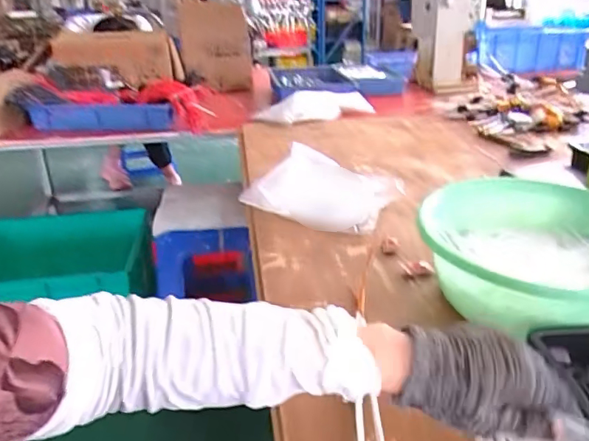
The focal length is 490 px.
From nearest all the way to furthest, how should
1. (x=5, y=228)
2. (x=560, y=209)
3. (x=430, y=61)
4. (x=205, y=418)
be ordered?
(x=560, y=209)
(x=205, y=418)
(x=5, y=228)
(x=430, y=61)

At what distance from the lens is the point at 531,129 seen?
1.354 metres

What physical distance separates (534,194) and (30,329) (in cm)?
67.1

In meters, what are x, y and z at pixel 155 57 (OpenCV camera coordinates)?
(-0.508, -0.601, 1.808)

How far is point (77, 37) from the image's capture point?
2.091 m

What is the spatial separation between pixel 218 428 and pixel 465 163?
2.968 ft

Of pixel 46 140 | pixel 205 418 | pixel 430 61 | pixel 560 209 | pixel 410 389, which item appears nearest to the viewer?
pixel 410 389

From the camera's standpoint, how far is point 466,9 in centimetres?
175.2

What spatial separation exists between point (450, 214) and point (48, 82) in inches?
54.63

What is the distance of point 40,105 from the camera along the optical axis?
146.0cm

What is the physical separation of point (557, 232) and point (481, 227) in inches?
4.15

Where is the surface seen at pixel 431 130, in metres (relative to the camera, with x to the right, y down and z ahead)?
(0.387, -0.256, 1.357)

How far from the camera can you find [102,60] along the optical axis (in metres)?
1.990

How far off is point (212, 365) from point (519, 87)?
1433 mm

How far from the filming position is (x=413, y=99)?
5.821 ft

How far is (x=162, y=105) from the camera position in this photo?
144.8 centimetres

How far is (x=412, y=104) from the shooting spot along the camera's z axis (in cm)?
174.1

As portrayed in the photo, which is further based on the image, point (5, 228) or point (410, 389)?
point (5, 228)

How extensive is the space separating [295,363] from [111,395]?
12.9 centimetres

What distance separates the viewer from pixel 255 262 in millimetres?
789

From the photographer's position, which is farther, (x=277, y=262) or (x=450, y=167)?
(x=450, y=167)

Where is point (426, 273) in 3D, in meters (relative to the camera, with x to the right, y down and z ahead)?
(0.197, 0.078, 0.727)

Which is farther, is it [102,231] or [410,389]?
[102,231]
